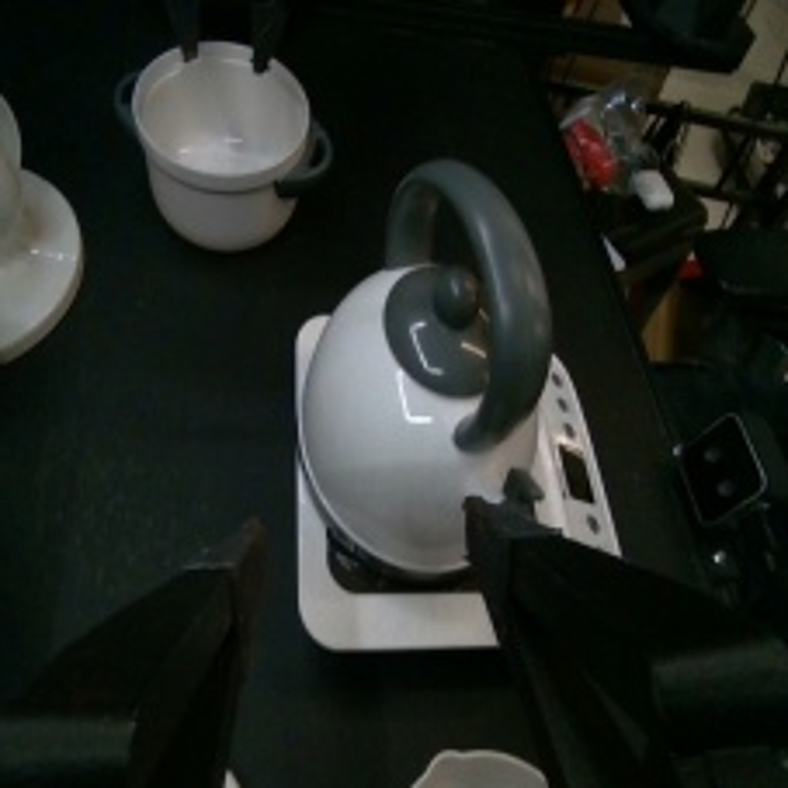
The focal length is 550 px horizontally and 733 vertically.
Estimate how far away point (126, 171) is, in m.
0.40
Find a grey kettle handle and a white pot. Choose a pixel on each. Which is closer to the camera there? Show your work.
Grey kettle handle: pixel (518, 359), depth: about 19.3 cm
White pot: pixel (230, 151), depth: about 40.8 cm
Comparison: 19.3 < 40.8
Closer: grey kettle handle
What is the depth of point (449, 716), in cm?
27.2
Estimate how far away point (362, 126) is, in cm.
46.7
